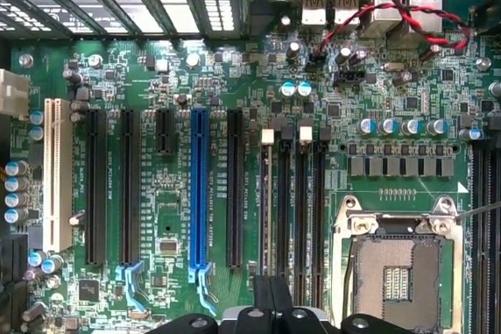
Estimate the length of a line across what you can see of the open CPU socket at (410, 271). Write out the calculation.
True span ≈ 7.7 cm
Edges: (332, 271), (462, 271)
Span in pixels = 462 − 332 = 130 px
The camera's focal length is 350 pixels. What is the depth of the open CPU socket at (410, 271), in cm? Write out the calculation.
Distance from the camera = focal length × true span / span in pixels = 350 × 7.7 / 130 = 20.7 cm
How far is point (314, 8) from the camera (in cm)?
18.7
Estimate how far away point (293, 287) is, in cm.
20.2
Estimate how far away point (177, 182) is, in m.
0.205
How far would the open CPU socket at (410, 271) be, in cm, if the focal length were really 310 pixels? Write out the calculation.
Distance from the camera = focal length × true span / span in pixels = 310 × 7.7 / 130 = 18.4 cm
